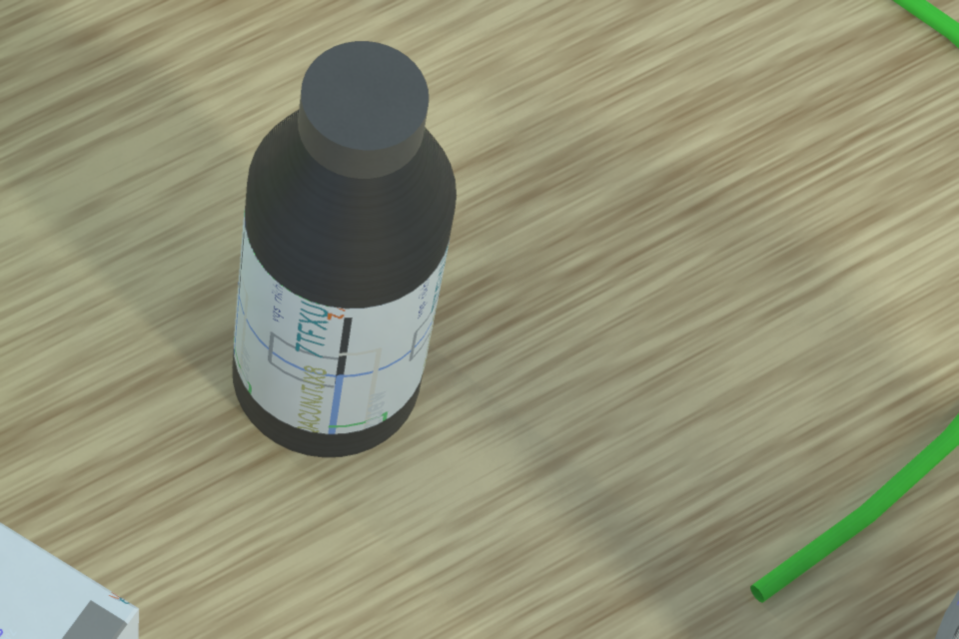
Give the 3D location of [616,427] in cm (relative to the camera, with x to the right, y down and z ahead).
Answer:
(3.7, 3.0, 87.0)

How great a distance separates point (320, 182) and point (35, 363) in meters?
0.141

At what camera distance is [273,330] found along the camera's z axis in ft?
2.642

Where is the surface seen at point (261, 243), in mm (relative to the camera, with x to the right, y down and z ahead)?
(-53, -19, 777)

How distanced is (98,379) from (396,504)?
8.7 centimetres

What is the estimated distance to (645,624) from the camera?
2.767 feet

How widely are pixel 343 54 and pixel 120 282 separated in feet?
0.501

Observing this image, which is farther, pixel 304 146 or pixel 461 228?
pixel 461 228

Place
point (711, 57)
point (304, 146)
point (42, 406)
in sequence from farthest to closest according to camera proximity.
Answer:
point (711, 57) > point (42, 406) > point (304, 146)

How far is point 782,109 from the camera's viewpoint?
924mm

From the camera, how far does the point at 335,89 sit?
0.743 meters

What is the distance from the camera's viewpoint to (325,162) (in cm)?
74.6

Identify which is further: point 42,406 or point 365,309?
point 42,406

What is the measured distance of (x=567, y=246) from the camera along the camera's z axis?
0.895 m

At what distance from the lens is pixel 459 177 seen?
90.2cm

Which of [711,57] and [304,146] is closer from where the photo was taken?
[304,146]

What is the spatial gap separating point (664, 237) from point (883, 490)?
97 millimetres

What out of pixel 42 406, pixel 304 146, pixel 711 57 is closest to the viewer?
pixel 304 146

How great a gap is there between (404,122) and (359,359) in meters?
0.088

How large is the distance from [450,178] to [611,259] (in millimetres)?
124

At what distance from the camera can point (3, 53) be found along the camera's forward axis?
90.5 cm

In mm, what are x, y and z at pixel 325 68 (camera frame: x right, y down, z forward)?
(-36, -59, 745)

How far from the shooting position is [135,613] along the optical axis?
2.466 ft
